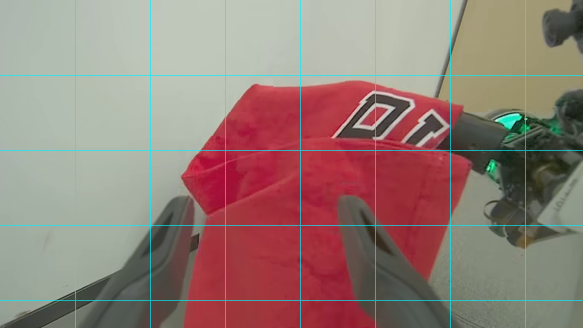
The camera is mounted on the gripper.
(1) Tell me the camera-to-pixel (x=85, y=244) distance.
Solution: 0.699 m
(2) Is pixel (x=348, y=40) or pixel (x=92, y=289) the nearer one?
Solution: Pixel (x=92, y=289)
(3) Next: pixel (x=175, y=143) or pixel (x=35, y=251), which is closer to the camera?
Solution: Pixel (x=35, y=251)
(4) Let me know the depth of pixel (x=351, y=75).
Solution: 1.242 m
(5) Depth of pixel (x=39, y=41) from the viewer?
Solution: 0.509 m
